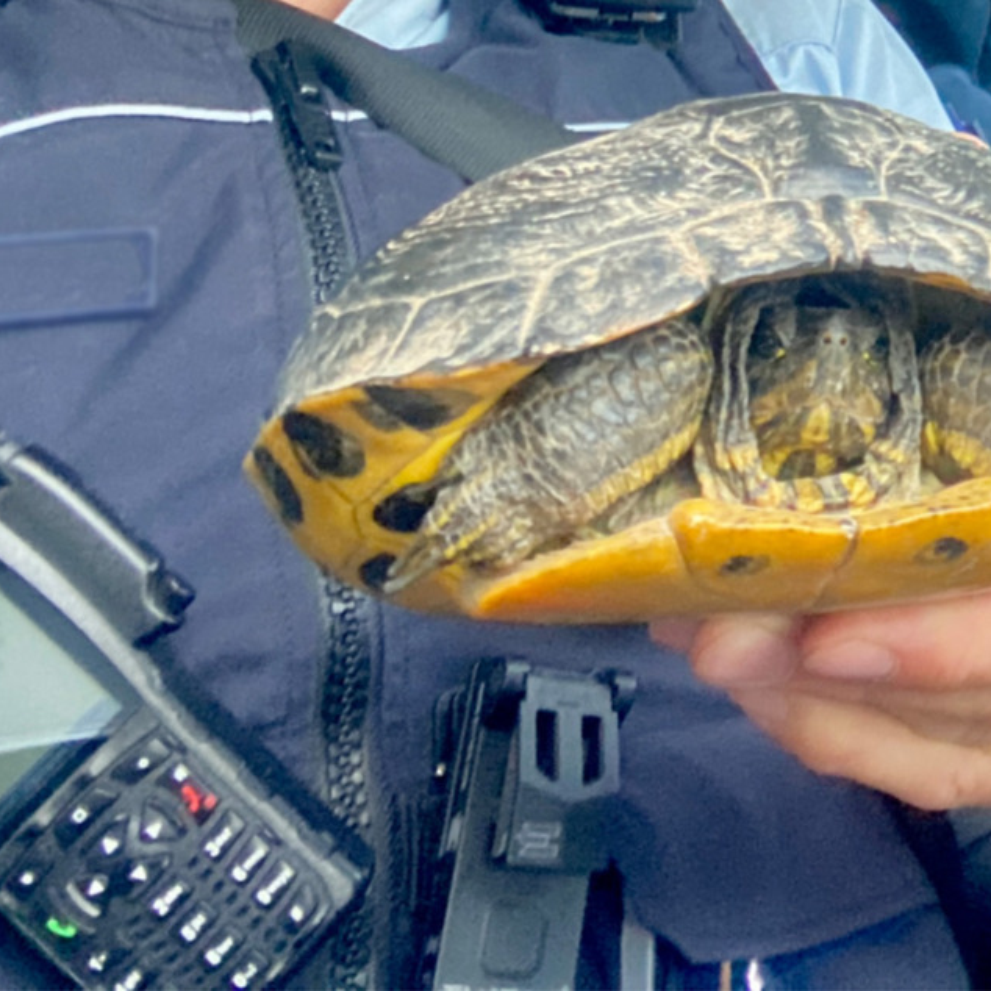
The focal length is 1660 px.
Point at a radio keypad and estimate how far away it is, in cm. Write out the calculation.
Location: (168, 880)
Edges: (36, 840), (321, 921)
Span in pixels = sqrt((321 - 36)^2 + (921 - 840)^2) = 296 px
True span ≈ 5.5 cm
Distance from the camera = focal length * true span / span in pixels = 1660 * 5.5 / 296 = 30.8 cm
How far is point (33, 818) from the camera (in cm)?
31.0
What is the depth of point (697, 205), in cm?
27.1
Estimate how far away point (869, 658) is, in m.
0.282
